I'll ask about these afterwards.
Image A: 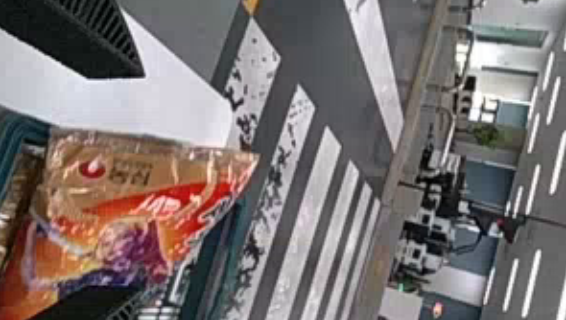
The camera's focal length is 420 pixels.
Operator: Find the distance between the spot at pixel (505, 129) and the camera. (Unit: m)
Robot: In camera coordinates, the spot at pixel (505, 129) has a depth of 13.96 metres.
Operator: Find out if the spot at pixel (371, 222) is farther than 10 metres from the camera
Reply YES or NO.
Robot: NO
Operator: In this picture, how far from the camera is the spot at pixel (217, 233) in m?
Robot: The camera depth at the spot at pixel (217, 233) is 0.47 metres.
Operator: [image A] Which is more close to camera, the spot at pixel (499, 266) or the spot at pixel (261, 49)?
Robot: Of the spot at pixel (499, 266) and the spot at pixel (261, 49), the shallower in depth is the spot at pixel (261, 49).
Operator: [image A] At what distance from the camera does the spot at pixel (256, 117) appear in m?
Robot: Looking through the camera, the spot at pixel (256, 117) is about 2.32 metres away.
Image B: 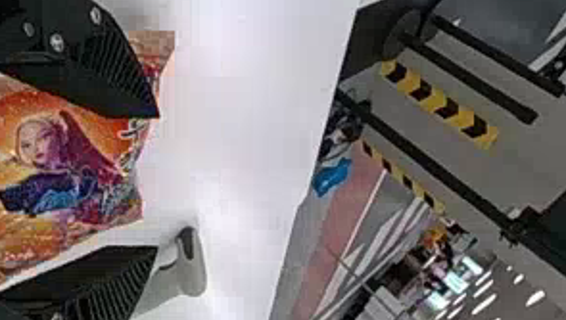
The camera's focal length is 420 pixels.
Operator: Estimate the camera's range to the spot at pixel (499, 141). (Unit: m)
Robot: The camera sees the spot at pixel (499, 141) at a depth of 2.27 metres.
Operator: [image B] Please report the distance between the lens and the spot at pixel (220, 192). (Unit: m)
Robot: The image puts the spot at pixel (220, 192) at a depth of 0.63 metres.
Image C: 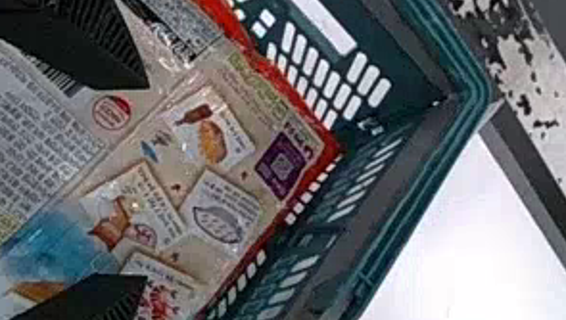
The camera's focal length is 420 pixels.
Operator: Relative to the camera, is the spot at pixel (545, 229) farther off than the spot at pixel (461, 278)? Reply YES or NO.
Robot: YES
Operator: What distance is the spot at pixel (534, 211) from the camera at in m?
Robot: The spot at pixel (534, 211) sits 1.49 metres from the camera.
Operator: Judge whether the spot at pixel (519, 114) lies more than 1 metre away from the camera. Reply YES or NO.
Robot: YES
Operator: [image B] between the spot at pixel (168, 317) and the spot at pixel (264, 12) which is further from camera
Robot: Between the spot at pixel (168, 317) and the spot at pixel (264, 12), the object deeper in the scene is the spot at pixel (168, 317).
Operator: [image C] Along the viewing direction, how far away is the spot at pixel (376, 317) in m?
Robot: Seen from the camera, the spot at pixel (376, 317) lies at a depth of 0.32 metres.
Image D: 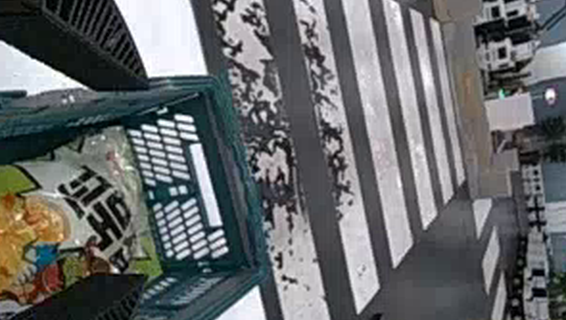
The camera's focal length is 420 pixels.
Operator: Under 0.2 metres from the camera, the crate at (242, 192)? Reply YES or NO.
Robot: NO
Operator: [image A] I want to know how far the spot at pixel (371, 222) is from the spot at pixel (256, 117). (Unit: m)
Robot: The real-world distance between the spot at pixel (371, 222) and the spot at pixel (256, 117) is approximately 4.13 metres.
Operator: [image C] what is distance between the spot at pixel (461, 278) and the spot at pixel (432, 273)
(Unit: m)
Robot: The 3D distance between the spot at pixel (461, 278) and the spot at pixel (432, 273) comes to 0.03 metres.
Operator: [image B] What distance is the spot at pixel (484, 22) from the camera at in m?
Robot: The camera depth at the spot at pixel (484, 22) is 3.46 metres.
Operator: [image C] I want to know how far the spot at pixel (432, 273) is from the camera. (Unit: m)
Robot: The spot at pixel (432, 273) lies at roughly 0.35 metres from the camera.
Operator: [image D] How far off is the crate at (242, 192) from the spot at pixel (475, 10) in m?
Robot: The actual distance between the spot at pixel (475, 10) and the crate at (242, 192) is close to 6.68 metres.
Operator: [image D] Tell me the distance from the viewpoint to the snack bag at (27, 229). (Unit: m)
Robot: The z-distance from the camera to the snack bag at (27, 229) is 0.33 metres.
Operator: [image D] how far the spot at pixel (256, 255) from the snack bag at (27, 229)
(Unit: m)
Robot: The actual distance between the spot at pixel (256, 255) and the snack bag at (27, 229) is close to 0.19 metres.
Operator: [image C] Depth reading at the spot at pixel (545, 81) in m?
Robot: The camera is separated from the spot at pixel (545, 81) by 1.61 metres.
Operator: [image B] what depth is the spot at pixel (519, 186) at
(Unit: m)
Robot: The spot at pixel (519, 186) has a depth from the camera of 2.23 metres.
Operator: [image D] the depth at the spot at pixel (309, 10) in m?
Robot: From the lens, the spot at pixel (309, 10) is about 2.58 metres away.
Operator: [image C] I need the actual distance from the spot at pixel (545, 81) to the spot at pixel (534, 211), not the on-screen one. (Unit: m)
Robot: The straight-line distance between the spot at pixel (545, 81) and the spot at pixel (534, 211) is 0.52 metres.
